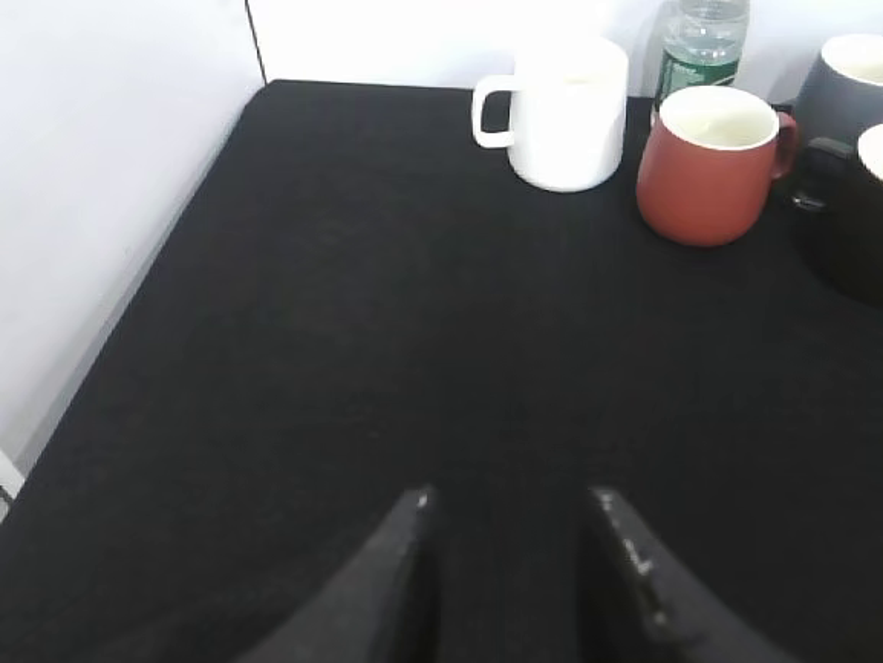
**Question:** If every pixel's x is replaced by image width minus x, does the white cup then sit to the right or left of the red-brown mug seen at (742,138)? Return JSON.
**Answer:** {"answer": "right"}

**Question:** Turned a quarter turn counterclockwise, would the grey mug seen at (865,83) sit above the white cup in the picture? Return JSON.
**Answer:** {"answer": "yes"}

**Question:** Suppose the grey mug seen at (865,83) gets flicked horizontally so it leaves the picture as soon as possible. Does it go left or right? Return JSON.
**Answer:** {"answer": "right"}

